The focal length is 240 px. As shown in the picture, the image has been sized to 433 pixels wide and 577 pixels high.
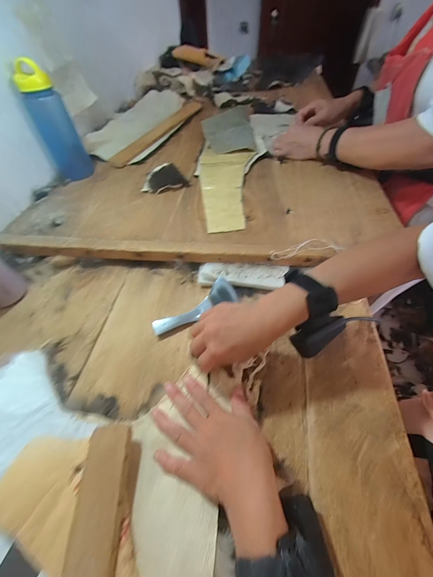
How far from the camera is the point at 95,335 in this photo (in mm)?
390

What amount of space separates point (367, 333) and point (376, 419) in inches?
4.52

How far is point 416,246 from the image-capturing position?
0.870 ft

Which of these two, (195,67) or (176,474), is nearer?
(176,474)

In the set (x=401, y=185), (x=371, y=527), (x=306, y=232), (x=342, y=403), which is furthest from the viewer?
(x=401, y=185)

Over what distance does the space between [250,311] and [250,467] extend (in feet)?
0.482

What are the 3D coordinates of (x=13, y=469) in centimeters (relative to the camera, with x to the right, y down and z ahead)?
(-21.7, 19.3, 26.0)

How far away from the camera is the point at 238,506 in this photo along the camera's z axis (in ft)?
0.663

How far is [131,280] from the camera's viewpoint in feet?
1.491

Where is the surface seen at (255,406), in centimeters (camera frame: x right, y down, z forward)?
(4.7, 14.3, 29.5)

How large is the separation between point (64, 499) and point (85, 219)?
466 millimetres

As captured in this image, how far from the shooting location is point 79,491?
0.824 ft

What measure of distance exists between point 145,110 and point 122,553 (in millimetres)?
1051

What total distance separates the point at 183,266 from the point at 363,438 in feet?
1.157

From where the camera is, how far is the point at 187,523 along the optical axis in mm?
233

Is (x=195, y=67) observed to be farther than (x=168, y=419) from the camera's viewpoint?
Yes

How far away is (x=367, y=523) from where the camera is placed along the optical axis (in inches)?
9.18

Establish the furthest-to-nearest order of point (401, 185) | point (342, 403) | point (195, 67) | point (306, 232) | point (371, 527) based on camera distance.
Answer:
1. point (195, 67)
2. point (401, 185)
3. point (306, 232)
4. point (342, 403)
5. point (371, 527)

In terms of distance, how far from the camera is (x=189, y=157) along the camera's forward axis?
64.6 cm

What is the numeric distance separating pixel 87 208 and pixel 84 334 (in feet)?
1.008

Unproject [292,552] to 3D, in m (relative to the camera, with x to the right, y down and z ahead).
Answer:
(0.053, 0.185, 0.170)

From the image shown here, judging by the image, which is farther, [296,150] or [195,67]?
[195,67]

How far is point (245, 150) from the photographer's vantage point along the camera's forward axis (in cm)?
62.8
